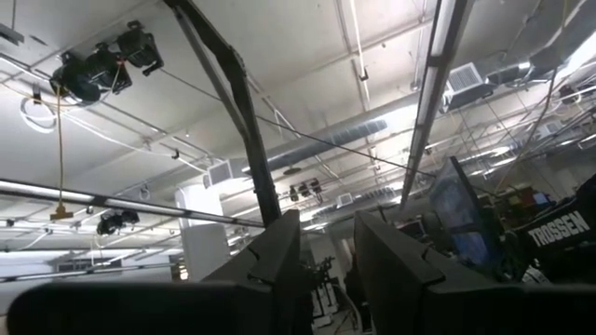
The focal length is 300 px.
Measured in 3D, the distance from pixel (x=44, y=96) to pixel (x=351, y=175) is 427 cm.
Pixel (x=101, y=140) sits 315 cm from the camera.
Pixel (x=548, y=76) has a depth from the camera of 347 cm.
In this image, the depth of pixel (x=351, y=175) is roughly 536 cm.
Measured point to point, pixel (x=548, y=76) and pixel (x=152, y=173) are 505 cm apart.
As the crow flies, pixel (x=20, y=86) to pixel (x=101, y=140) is 97 cm.
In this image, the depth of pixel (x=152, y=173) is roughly 405 cm.
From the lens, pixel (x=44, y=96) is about 236 cm away.
